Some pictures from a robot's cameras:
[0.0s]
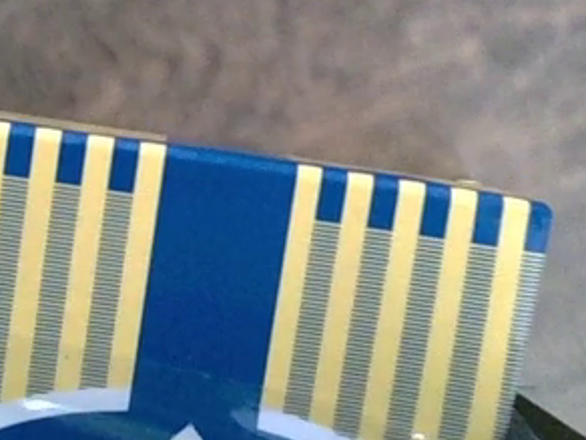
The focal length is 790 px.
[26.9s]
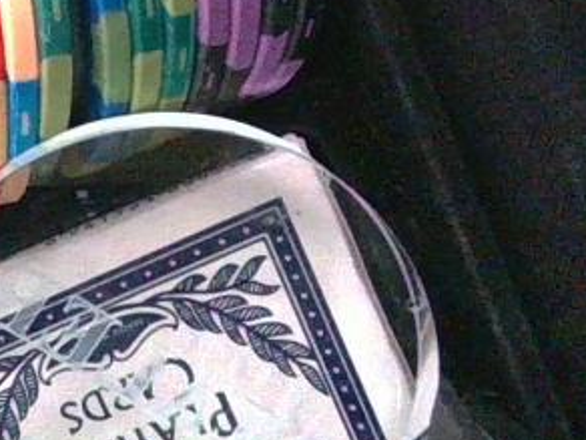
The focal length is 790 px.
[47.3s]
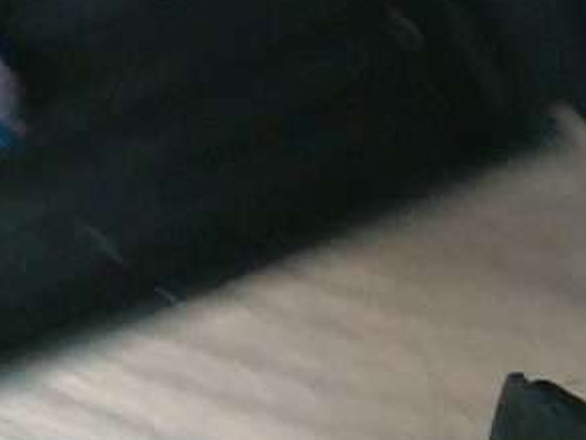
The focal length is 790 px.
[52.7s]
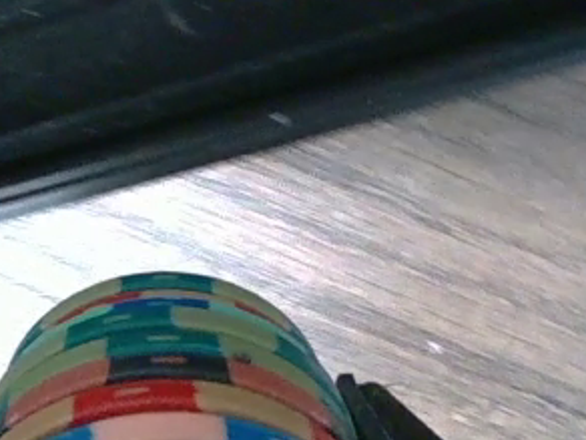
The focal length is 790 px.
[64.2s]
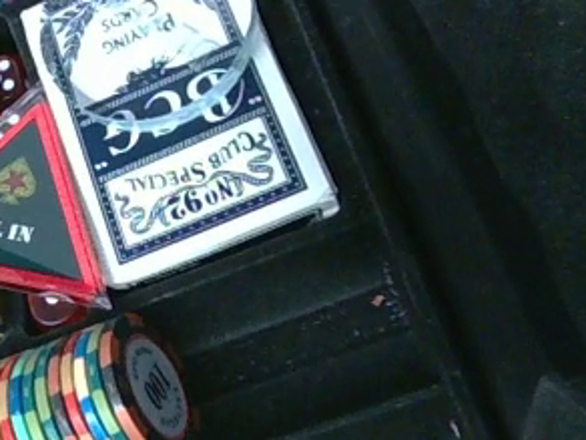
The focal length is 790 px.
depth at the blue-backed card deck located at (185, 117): 208 millimeters
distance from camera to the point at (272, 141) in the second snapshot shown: 96 millimeters
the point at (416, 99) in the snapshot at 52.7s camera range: 114 millimeters
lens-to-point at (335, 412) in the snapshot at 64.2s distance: 212 millimeters
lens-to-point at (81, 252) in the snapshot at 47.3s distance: 197 millimeters
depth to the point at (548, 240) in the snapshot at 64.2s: 181 millimeters
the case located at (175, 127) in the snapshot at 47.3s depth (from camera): 199 millimeters
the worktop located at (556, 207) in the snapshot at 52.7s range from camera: 156 millimeters
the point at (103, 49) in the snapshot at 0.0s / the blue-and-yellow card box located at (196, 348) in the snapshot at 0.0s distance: 39 millimeters
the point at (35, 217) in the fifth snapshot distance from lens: 209 millimeters
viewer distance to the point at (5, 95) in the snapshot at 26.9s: 81 millimeters
